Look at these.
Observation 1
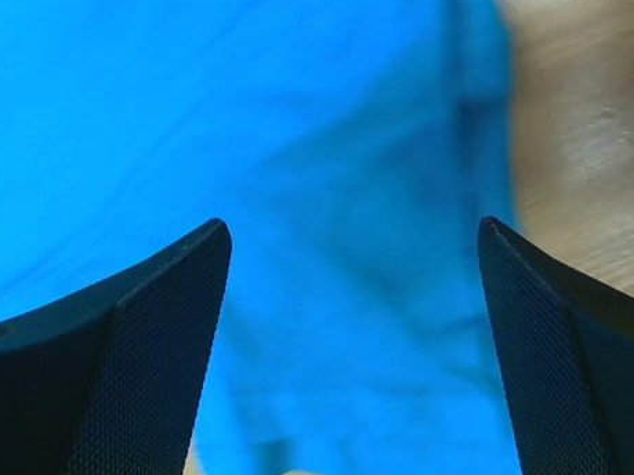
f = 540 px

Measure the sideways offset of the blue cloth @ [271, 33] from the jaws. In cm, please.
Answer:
left 3.0
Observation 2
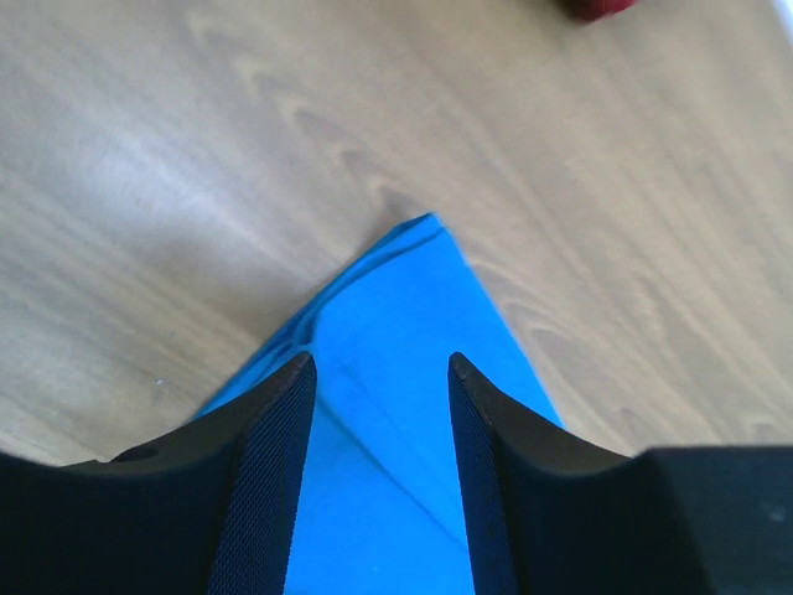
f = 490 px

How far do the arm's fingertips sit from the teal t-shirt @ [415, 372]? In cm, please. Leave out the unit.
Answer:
9.6
